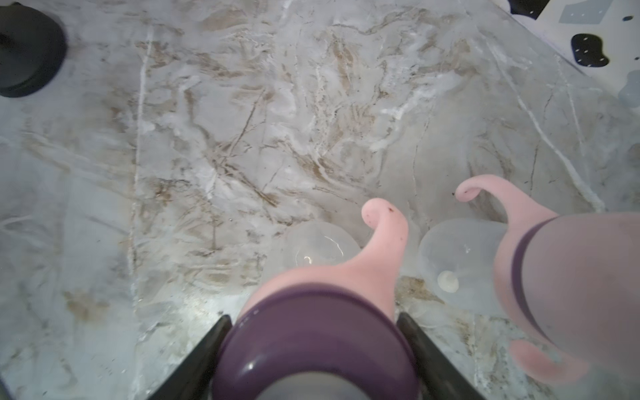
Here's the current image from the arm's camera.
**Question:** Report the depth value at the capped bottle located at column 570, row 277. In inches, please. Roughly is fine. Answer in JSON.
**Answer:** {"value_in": 4}

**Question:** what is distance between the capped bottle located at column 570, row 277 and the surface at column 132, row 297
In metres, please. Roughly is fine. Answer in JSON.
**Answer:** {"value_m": 0.36}

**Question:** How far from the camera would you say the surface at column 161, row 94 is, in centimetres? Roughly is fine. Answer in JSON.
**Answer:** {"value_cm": 28}

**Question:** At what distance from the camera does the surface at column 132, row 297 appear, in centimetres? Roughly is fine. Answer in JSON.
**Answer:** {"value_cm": 25}

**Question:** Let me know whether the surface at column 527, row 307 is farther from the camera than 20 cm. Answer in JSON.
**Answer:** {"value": false}

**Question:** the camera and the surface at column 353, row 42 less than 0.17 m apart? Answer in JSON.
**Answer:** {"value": false}

